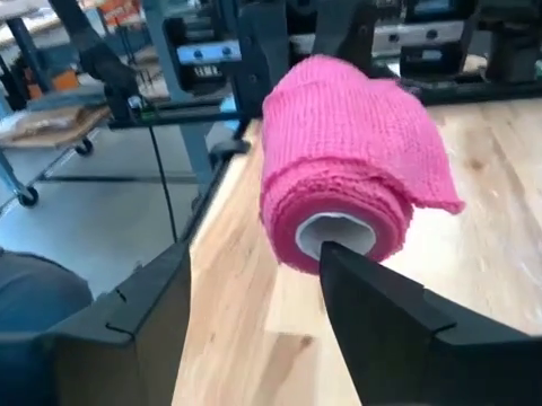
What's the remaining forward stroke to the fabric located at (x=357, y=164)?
0.6 cm
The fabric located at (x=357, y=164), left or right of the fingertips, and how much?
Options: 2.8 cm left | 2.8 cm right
2.8 cm right
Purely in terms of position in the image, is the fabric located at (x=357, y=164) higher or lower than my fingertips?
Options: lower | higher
higher
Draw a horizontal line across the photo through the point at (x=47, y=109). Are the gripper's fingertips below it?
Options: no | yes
yes
